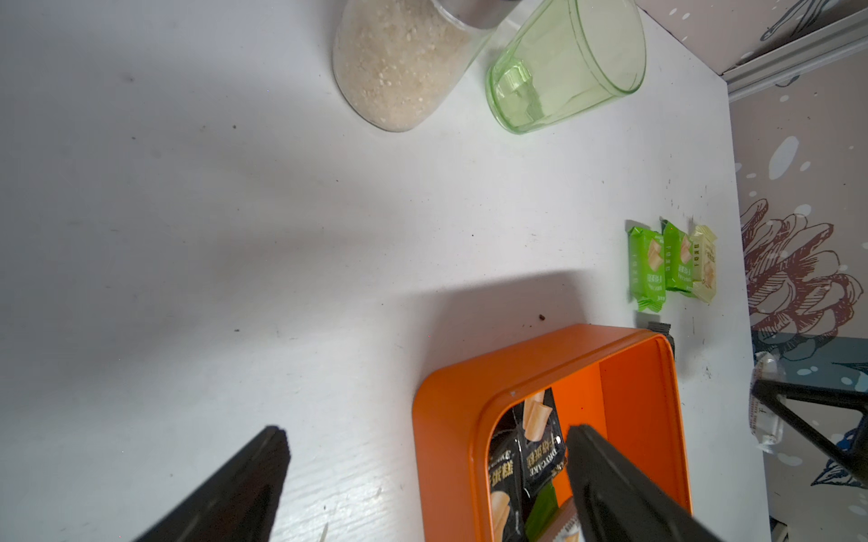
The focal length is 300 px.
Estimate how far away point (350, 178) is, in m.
0.17
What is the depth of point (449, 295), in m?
0.19
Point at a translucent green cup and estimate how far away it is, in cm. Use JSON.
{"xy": [571, 63], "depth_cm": 16.7}
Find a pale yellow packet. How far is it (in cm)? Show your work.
Position in the image: (703, 238)
Edges: (703, 226), (703, 301)
Size in the image = 301 − 226 = 75 px
Actual size ≈ 8.8 cm
Depth = focal length × actual size ÷ size in the image = 300 × 8.8 ÷ 75 = 35.2 cm
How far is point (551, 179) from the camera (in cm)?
25.7
